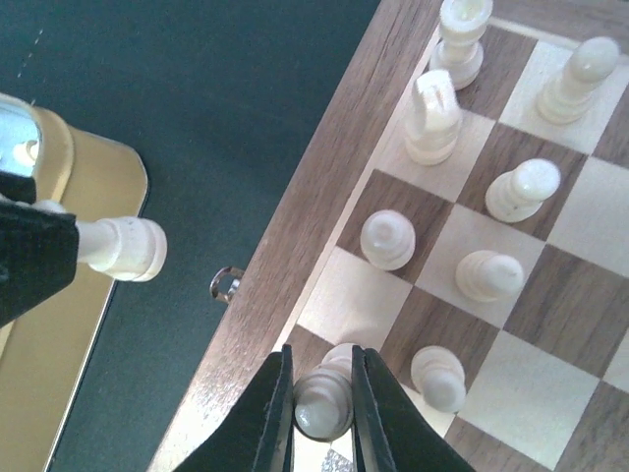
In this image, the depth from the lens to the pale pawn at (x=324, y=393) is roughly 8.3 cm.
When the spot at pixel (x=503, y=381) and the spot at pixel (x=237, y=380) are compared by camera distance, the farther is the spot at pixel (x=237, y=380).
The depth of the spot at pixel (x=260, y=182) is 17.1 cm.
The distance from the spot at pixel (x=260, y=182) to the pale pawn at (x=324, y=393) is 10.8 cm.
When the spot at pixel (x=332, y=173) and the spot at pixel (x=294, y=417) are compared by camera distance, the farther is the spot at pixel (x=332, y=173).
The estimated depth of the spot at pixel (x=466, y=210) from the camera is 12.6 cm.
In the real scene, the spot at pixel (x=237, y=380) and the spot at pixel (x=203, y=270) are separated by 5.4 cm, point to point.
